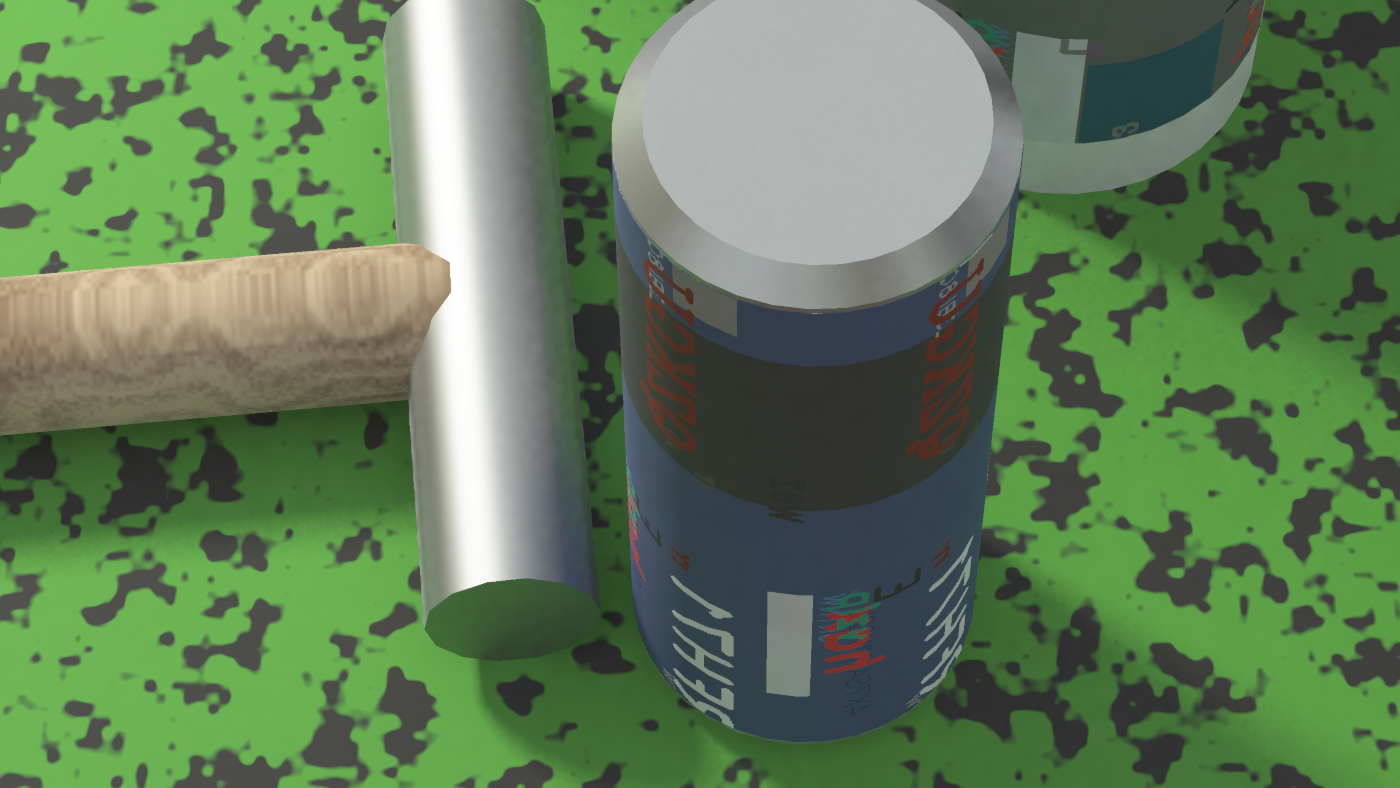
Question: How far is point (625, 526) from where the picture was taken? Reply in plain English.
Answer: The distance between the lens and point (625, 526) is 643 millimetres.

Question: The can near (810, 350) or point (1126, 83), which one's closer? Reply in plain English.
Answer: In this photo, of point (1126, 83) and the can near (810, 350), the one closer to the camera is the can near (810, 350).

Question: Between point (743, 88) and point (526, 651), which is further from where the shot was taken? Reply in plain English.
Answer: For point (526, 651) versus point (743, 88), the deeper object is point (526, 651).

Question: What distance is there between point (1126, 83) and the can near (810, 350)? Reply in plain English.
Answer: The 3D distance between point (1126, 83) and the can near (810, 350) comes to 146 millimetres.

Question: Find the depth of point (572, 382). Reply in plain English.
Answer: The photo places point (572, 382) at a depth of 636 millimetres.

Question: Can you tell how far point (614, 80) is from the camera? Reply in plain English.
Answer: The estimated depth of point (614, 80) from the camera is 687 millimetres.

Question: Tell me how far into the scene point (502, 283) sits, measured from the camera. Reply in plain English.
Answer: The estimated depth of point (502, 283) from the camera is 635 millimetres.

